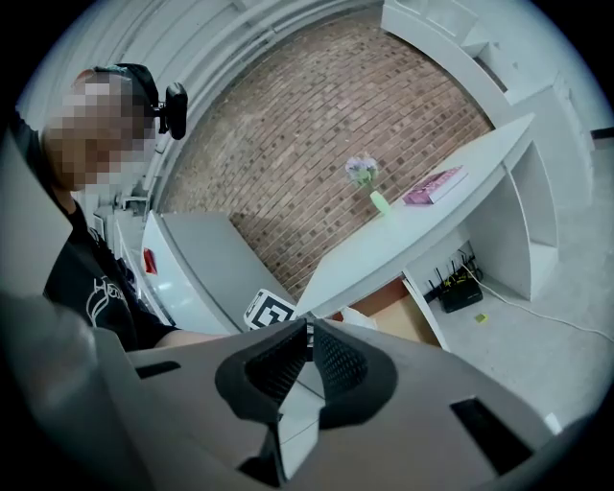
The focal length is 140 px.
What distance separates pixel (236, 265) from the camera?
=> ~86.3 cm.
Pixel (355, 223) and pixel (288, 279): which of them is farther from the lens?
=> Pixel (288, 279).
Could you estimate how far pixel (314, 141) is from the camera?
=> ~87.9 cm.
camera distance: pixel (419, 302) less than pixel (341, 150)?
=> Yes.
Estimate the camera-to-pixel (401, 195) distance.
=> ~83.4 cm.
